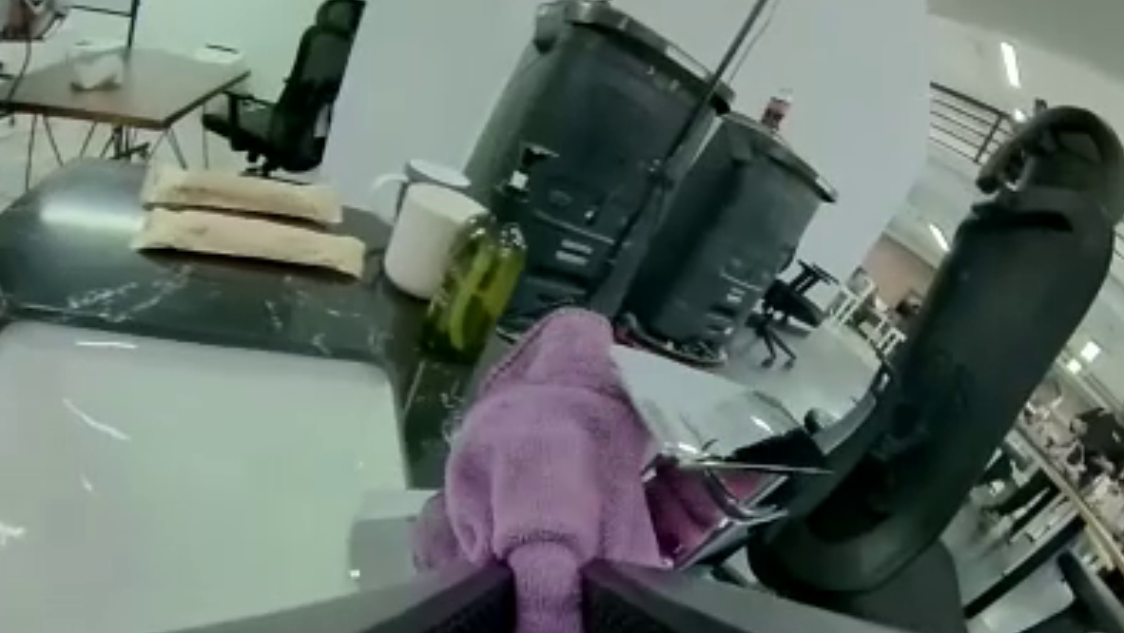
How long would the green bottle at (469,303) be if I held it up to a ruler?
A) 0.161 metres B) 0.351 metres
A) 0.161 metres
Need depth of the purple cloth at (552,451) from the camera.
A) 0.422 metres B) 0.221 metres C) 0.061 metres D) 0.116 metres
D) 0.116 metres
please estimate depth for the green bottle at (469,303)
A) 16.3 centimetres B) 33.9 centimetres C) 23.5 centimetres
B) 33.9 centimetres
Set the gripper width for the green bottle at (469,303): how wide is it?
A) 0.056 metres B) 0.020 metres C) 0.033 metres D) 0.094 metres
A) 0.056 metres
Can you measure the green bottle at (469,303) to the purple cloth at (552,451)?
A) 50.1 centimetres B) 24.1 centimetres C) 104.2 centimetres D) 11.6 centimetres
B) 24.1 centimetres
